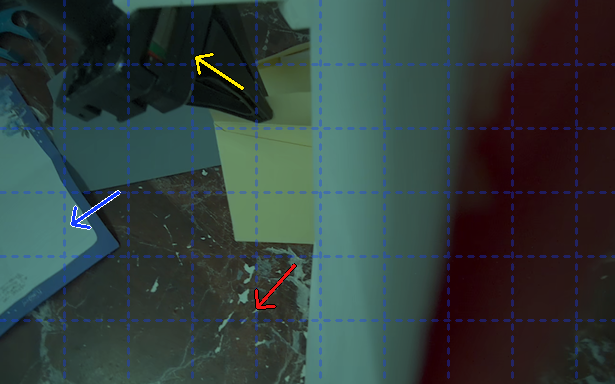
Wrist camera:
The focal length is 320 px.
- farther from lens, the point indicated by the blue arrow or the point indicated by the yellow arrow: the point indicated by the blue arrow
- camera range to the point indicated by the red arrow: 29 cm
